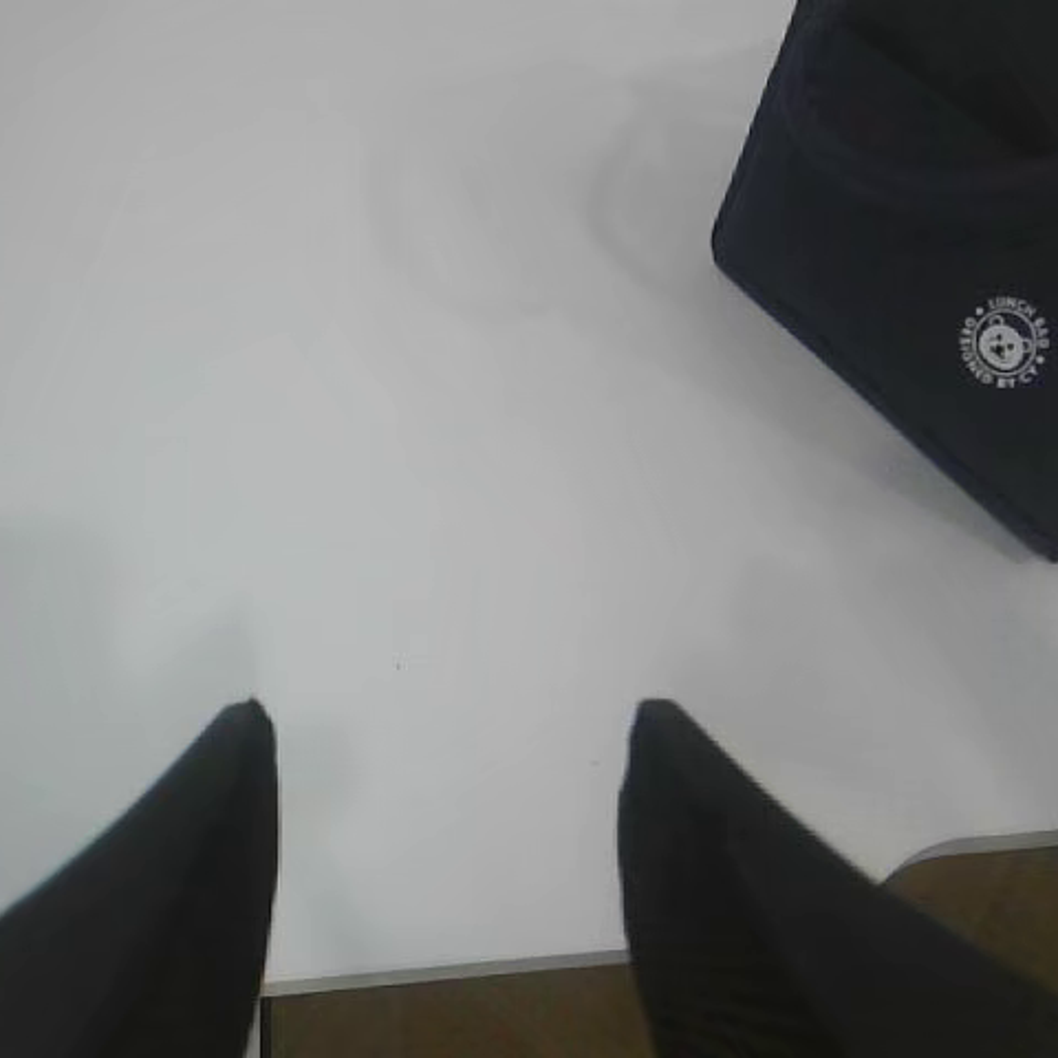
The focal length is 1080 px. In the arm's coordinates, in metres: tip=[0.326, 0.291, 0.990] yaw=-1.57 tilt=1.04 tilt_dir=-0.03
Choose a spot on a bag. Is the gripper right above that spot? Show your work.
Bag: at (957, 245)
Going straight down, the gripper lands: below the image
Error right in the image ~ 0.189 m
Error up in the image ~ 0.265 m
Image right, in the arm's axes = (cos(yaw), sin(yaw)) = (cos(-1.57), sin(-1.57)) = (0.001, -1.000)
Image up, in the arm's axes = (-sin(yaw), cos(yaw)) = (1.000, 0.001)
Move = error right * image right + error up * image up = 0.189 * (0.001, -1.000) + 0.265 * (1.000, 0.001) = (0.265, -0.189) m
Goal = tip + move = (0.326, 0.291) + (0.265, -0.189) = (0.591, 0.102) m
Length of the move = sqrt(0.265**2 + (-0.189)**2) = 0.325 m
Lined up (within 0.02 m)? 0.325 >= 0.02, so no
